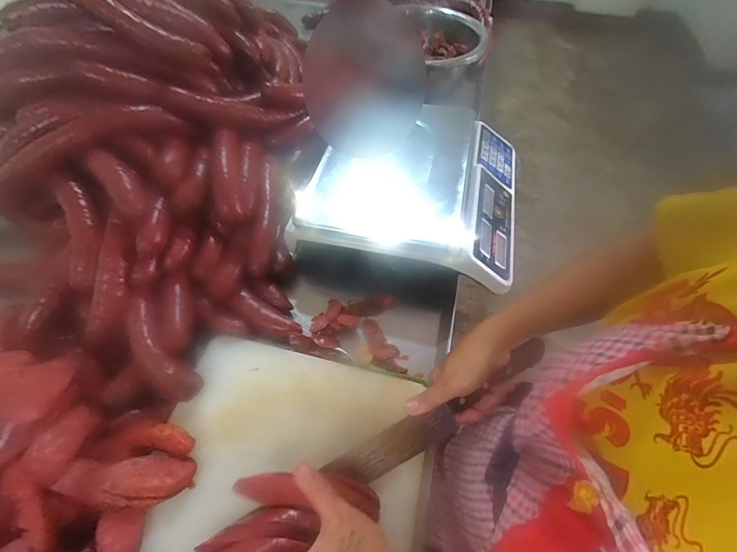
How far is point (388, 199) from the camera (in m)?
0.505
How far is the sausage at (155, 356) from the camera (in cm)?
40.8
